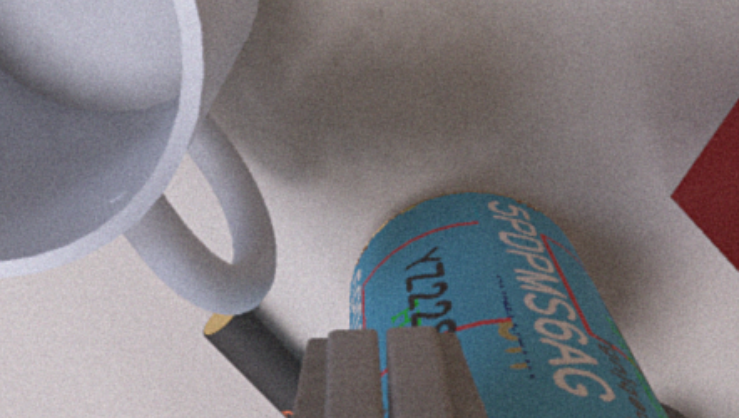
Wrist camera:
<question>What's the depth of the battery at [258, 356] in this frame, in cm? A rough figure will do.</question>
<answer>Approximately 21 cm.</answer>
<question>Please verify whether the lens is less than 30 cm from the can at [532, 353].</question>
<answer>Yes.</answer>
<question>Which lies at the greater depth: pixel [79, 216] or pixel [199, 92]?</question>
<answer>Pixel [79, 216].</answer>
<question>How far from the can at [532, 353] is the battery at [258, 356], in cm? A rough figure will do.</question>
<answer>Approximately 10 cm.</answer>
